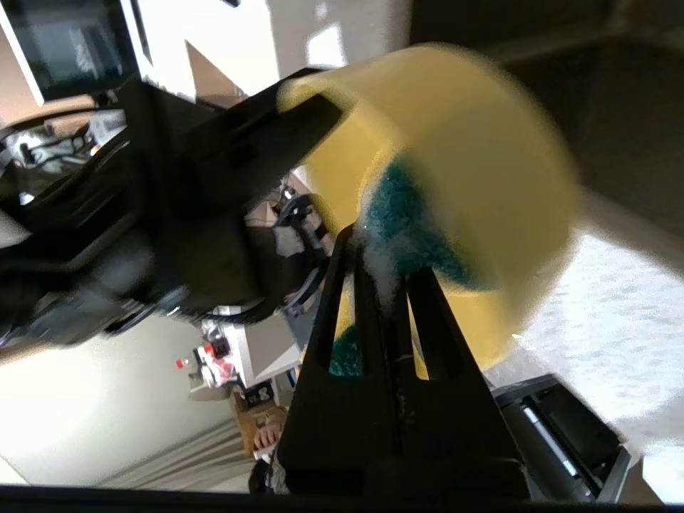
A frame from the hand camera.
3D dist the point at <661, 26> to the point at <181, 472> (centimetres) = 491.3
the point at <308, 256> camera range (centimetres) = 54.9
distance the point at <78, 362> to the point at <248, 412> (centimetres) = 141.2
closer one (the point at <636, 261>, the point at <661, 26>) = point at <636, 261>
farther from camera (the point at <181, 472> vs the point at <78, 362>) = point at <181, 472>
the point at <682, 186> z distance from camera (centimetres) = 22.4
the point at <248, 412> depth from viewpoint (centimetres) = 393.1
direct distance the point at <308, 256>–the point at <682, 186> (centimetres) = 38.6
